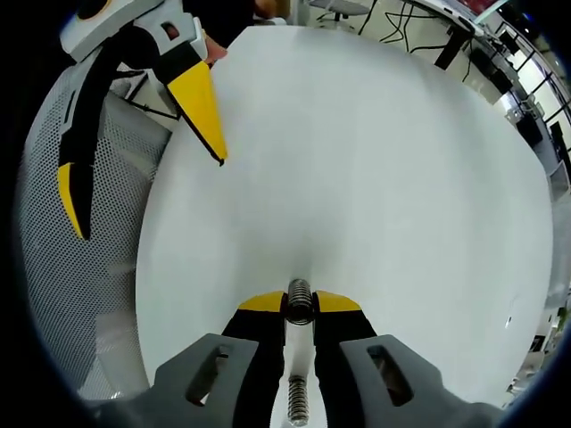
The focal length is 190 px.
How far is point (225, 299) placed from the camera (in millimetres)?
136

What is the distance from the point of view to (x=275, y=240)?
0.146m

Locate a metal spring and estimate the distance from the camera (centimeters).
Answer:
[301, 302], 9.7 centimeters

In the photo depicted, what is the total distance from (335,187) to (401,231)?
73mm

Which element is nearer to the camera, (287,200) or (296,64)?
(287,200)

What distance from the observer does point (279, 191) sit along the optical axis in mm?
155

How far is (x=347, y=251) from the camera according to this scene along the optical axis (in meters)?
0.144

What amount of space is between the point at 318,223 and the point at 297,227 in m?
0.017

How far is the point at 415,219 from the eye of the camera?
0.149 metres

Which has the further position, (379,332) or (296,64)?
(296,64)

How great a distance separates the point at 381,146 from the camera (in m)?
0.165

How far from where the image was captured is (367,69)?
0.193m

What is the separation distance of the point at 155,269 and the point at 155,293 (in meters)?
0.025

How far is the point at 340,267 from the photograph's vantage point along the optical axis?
141 millimetres

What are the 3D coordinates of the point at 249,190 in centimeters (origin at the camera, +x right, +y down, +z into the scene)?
(-3.6, -1.6, 15.5)

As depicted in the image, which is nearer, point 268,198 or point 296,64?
point 268,198

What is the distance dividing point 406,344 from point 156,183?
300 millimetres

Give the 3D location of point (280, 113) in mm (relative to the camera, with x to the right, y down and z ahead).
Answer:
(-12, -97, 173)
